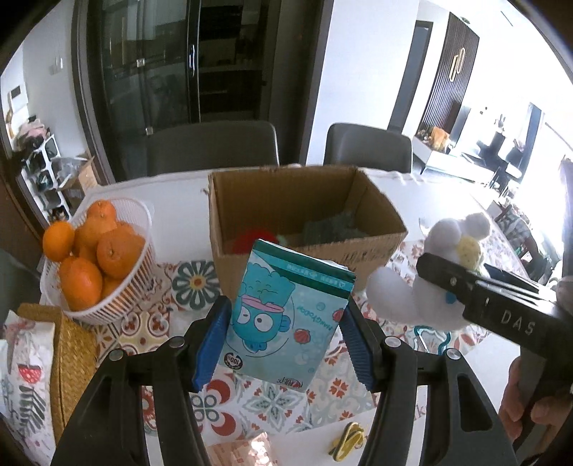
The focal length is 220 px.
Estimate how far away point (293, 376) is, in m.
0.096
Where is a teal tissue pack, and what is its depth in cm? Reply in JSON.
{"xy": [291, 301], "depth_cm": 9.7}
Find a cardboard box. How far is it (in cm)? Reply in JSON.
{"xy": [277, 199], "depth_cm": 33.9}
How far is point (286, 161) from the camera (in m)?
1.729
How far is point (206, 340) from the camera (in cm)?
7.6
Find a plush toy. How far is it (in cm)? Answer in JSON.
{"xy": [454, 240], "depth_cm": 11.9}
